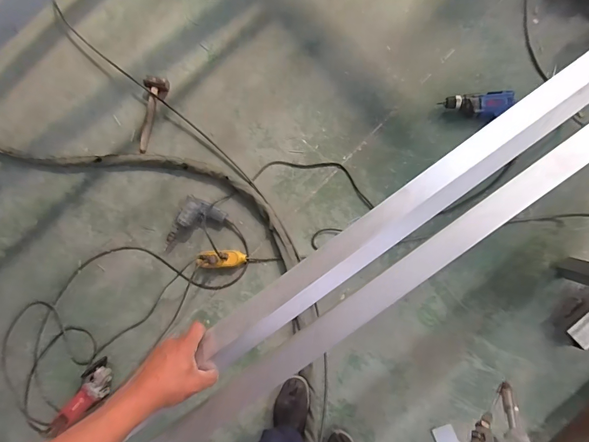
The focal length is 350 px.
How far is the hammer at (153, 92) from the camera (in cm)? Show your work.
Edge pixels: (149, 75), (145, 153)
Actual size across the line of sight: about 27.3 cm
Apparent size = sqrt((149 - 145)^2 + (153 - 75)^2) = 78 px
Distance = focal length * actual size / apparent size = 350 * 27.3 / 78 = 122.5 cm
